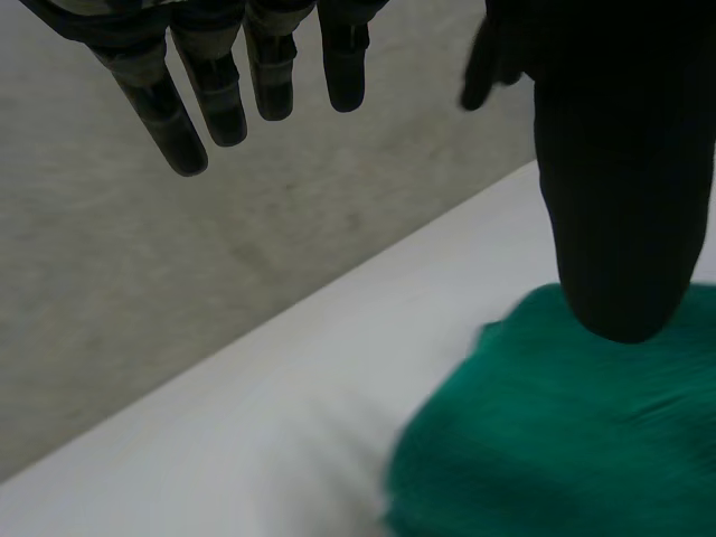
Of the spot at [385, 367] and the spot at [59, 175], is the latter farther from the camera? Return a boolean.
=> true
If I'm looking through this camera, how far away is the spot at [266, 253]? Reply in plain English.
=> It's 67.8cm away.
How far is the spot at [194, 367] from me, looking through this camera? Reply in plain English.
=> Estimated at 63.4cm.
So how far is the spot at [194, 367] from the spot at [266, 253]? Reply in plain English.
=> Roughly 19.8cm in a straight line.
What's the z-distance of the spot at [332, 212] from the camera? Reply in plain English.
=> Looks like 72.1cm.
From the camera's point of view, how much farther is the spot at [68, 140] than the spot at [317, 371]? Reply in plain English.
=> The spot at [68, 140] is farther by 9.5cm.
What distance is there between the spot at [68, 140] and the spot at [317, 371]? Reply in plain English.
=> Just about 43.6cm.
